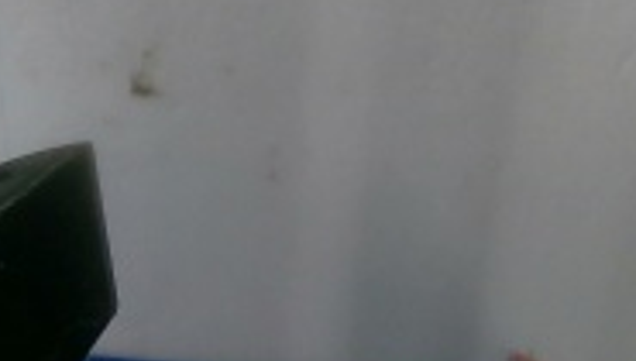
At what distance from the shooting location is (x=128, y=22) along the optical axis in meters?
0.204

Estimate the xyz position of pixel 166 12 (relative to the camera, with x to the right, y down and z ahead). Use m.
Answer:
(-0.040, -0.045, 0.202)

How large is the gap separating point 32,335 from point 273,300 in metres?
0.145

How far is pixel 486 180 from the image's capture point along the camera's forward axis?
0.204 m

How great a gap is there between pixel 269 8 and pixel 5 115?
8.2cm

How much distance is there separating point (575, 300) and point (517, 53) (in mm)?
75

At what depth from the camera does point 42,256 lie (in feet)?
0.278

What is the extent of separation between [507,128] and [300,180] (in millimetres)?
59

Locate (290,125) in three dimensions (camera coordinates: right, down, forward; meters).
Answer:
(-0.007, -0.015, 0.207)

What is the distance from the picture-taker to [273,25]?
199 mm

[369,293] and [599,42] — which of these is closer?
[599,42]

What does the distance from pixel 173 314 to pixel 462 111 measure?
10.6cm

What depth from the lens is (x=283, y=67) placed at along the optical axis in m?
0.202

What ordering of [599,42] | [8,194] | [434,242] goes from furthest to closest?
1. [434,242]
2. [599,42]
3. [8,194]

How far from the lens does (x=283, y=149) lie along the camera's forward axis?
0.210 metres

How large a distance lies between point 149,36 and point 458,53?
0.083 metres

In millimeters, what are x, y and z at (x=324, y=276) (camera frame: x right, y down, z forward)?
(3, 28, 221)

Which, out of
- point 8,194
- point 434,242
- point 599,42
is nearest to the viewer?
point 8,194

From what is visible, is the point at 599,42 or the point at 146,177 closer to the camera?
the point at 599,42

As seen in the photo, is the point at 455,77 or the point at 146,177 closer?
the point at 455,77

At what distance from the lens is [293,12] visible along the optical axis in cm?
19.7

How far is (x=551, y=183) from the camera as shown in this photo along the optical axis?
202mm

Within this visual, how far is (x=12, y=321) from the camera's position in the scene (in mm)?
80
